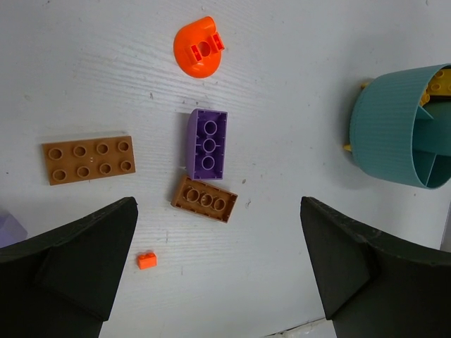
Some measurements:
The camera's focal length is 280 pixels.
<question>Quick one: depth of the teal tub @ (394, 127), in cm? Return JSON.</question>
<answer>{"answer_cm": 30.4}</answer>
<question>Tell me the gap between the fingertips and the lilac brick @ (8, 228). Answer in cm. Return JSON.</question>
<answer>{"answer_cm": 14.6}</answer>
<question>how much to nudge the hand left or right for the teal tub @ (394, 127)
Answer in cm. Return JSON. Positive means right.</question>
<answer>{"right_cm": 19.3}</answer>
